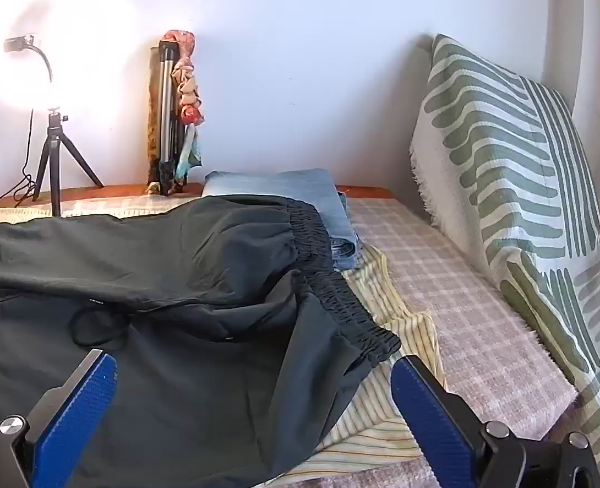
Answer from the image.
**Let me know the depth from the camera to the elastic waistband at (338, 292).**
The elastic waistband at (338, 292) lies at roughly 38.8 centimeters from the camera.

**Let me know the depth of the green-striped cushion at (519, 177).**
The green-striped cushion at (519, 177) lies at roughly 56.5 centimeters from the camera.

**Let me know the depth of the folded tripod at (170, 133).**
The folded tripod at (170, 133) lies at roughly 56.7 centimeters from the camera.

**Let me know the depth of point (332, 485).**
Point (332, 485) lies at roughly 21.0 centimeters from the camera.

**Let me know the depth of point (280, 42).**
Point (280, 42) lies at roughly 59.2 centimeters from the camera.

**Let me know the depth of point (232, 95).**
Point (232, 95) lies at roughly 62.4 centimeters from the camera.

